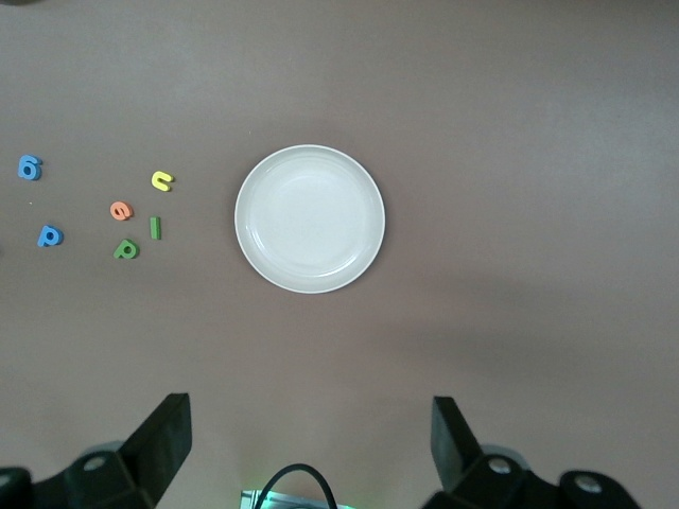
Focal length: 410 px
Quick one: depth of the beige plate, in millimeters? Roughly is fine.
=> 564
